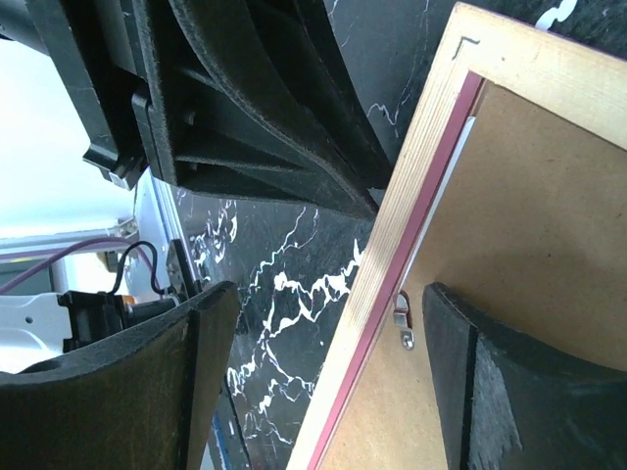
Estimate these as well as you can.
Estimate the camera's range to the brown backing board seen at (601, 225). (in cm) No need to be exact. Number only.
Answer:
10
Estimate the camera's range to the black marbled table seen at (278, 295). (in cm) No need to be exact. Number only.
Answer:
30
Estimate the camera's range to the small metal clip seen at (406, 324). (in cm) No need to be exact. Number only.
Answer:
16
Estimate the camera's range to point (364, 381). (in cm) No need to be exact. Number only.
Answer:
19
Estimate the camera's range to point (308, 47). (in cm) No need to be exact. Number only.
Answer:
13
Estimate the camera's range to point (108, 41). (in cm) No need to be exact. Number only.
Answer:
11
